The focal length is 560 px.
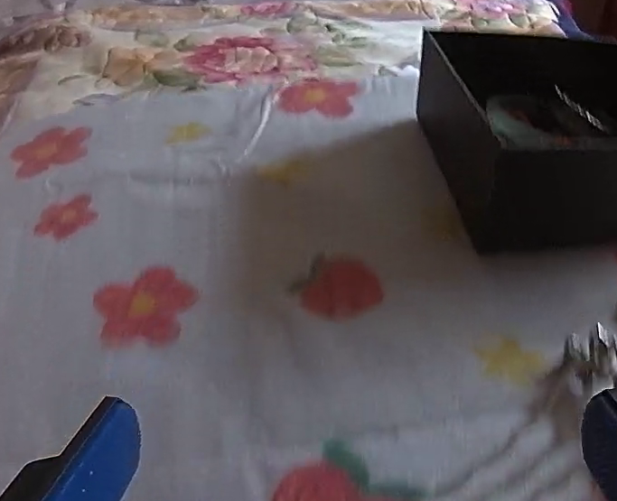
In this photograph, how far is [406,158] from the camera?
0.291 meters

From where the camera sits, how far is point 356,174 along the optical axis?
0.281 metres

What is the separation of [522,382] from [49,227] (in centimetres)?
22.6

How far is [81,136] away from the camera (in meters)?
0.322

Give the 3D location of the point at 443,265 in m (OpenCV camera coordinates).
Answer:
(0.057, 0.007, 0.230)

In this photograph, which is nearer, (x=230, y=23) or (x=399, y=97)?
(x=399, y=97)

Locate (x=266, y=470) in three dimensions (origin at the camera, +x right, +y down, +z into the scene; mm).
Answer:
(-14, 69, 165)

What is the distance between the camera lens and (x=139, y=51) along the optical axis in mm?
1055

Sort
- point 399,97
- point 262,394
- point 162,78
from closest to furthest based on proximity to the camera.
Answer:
point 262,394 → point 399,97 → point 162,78

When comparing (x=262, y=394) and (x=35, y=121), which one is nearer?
(x=262, y=394)

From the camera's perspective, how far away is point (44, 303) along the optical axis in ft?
0.723

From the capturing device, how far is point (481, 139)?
0.698 ft

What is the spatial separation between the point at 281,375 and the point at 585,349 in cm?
11.4

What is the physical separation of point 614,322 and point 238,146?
210 millimetres

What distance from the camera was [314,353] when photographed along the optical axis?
0.199 metres

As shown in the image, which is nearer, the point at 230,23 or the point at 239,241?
the point at 239,241

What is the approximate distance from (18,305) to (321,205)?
0.147 m

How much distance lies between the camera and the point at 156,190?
0.276 m

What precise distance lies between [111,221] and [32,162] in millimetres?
92

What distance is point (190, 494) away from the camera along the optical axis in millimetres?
159

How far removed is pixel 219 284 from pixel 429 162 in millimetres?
132

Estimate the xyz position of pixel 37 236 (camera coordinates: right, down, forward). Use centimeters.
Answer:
(-13.5, -0.6, 25.3)

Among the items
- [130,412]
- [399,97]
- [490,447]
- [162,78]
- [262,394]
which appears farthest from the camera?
[162,78]
